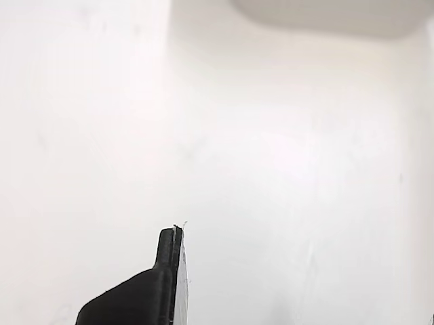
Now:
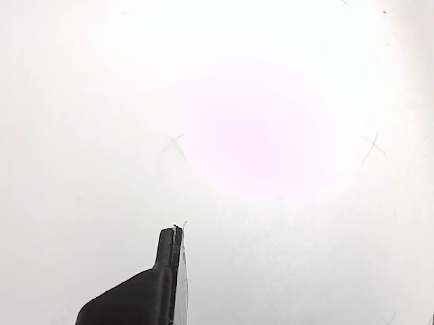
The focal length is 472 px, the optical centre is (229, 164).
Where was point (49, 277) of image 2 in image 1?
out of view
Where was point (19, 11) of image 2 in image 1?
[30, 187]
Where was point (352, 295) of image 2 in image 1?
out of view
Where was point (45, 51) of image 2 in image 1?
[63, 245]
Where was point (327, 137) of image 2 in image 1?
out of view
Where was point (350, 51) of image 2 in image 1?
[365, 254]
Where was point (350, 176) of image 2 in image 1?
out of view
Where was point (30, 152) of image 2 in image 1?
out of view
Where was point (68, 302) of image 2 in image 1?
out of view
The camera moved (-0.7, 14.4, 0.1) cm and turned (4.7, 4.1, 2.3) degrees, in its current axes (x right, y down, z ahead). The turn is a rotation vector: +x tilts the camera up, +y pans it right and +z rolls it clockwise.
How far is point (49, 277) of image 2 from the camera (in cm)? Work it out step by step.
Same point in image 1: out of view, so can't triangulate
Estimated depth ~ 20.5 cm
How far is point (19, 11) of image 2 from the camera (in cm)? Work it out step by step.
Same point in image 1: (30, 187)
Lens distortion: too large to triangulate
Estimated depth ~ 26.3 cm
